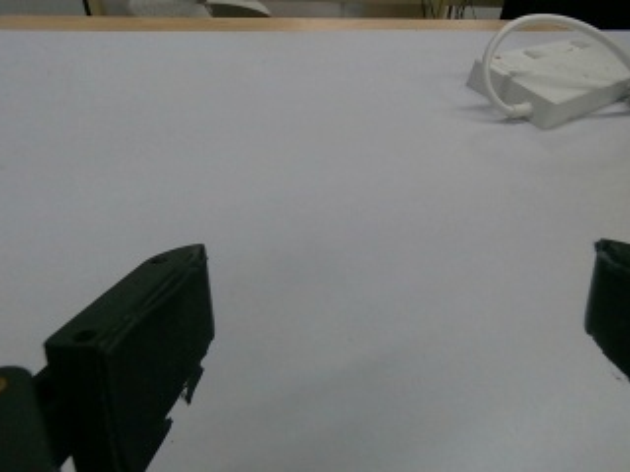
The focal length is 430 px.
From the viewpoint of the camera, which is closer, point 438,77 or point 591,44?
point 438,77

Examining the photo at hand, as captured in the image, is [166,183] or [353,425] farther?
[166,183]

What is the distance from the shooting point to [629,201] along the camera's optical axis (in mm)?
272

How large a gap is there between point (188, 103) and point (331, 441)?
24.6cm

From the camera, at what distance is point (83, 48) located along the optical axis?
13.80 inches

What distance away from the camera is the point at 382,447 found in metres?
0.15

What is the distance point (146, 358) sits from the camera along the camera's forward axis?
0.226 ft

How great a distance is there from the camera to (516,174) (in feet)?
0.93

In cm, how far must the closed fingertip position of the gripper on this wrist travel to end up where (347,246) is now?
10.8

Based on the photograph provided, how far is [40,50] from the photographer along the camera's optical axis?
1.114 feet

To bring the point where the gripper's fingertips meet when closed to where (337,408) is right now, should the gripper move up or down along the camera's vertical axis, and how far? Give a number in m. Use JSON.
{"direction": "down", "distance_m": 0.057}

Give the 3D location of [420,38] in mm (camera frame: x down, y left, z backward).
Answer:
(-213, -114, -451)

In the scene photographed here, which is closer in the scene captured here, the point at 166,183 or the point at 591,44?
the point at 166,183

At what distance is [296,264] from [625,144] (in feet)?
1.00

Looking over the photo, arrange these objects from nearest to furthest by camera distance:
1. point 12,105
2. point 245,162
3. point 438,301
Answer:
point 438,301, point 245,162, point 12,105

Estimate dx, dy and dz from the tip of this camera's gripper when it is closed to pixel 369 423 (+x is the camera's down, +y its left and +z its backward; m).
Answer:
(0.062, 0.000, -0.043)

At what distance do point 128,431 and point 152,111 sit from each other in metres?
0.27

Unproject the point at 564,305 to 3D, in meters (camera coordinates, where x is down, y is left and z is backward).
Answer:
(0.035, -0.124, -0.202)

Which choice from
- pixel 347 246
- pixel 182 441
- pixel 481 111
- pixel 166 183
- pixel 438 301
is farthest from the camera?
pixel 481 111

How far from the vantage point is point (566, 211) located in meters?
0.26

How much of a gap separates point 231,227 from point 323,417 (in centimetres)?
10.8

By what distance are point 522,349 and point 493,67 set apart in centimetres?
26.5

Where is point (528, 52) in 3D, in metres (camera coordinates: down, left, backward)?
(-0.175, -0.203, -0.387)

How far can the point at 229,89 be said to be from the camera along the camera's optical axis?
0.33m

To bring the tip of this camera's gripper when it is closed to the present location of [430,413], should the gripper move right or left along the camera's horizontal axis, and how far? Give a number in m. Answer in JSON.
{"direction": "right", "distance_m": 0.024}

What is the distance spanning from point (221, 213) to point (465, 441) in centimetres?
15.7

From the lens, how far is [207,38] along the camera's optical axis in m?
0.39
